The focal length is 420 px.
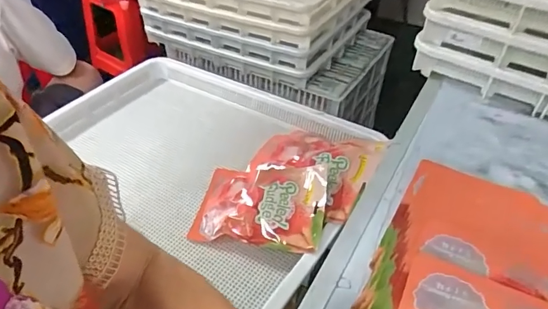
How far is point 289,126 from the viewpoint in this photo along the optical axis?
2.979 ft

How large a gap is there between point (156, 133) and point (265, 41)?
42.4 centimetres

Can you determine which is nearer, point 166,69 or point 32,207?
point 32,207

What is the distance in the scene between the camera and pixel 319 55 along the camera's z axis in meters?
1.274

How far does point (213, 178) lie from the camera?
0.759m

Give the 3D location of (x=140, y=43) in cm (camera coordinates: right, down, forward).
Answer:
(-55.8, -45.9, 171.6)

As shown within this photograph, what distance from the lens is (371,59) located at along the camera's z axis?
140.7 cm

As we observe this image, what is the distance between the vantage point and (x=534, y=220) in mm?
568

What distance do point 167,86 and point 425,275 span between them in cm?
77.7

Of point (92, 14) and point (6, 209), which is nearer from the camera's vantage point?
point (6, 209)

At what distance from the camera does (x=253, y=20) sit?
117.0 cm

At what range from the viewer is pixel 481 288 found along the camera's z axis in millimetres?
459

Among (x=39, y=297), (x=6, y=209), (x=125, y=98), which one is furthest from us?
(x=125, y=98)

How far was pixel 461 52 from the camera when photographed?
794mm

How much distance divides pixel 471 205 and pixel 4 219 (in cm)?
56.2

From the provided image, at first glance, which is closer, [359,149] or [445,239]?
[445,239]

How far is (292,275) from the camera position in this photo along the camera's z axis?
0.583 metres

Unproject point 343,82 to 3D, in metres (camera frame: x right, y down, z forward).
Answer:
(0.207, -0.218, 1.318)

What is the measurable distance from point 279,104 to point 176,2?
0.571 meters

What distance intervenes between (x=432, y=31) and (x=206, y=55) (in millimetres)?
752

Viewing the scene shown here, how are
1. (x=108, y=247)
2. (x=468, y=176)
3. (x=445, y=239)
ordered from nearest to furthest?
(x=108, y=247) → (x=445, y=239) → (x=468, y=176)

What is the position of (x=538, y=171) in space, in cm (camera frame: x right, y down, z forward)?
(39.6, 2.7, 66.8)

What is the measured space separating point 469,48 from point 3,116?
774 millimetres
